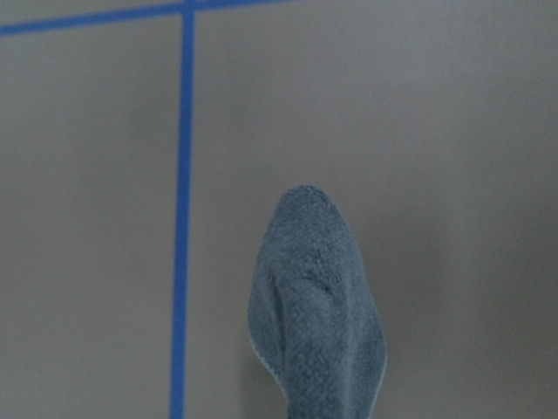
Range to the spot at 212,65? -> ~31.9 cm.
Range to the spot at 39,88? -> ~34.4 cm.
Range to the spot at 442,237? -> ~26.8 cm.
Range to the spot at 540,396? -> ~24.4 cm.
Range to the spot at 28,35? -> ~35.6 cm.
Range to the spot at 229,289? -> ~28.7 cm.
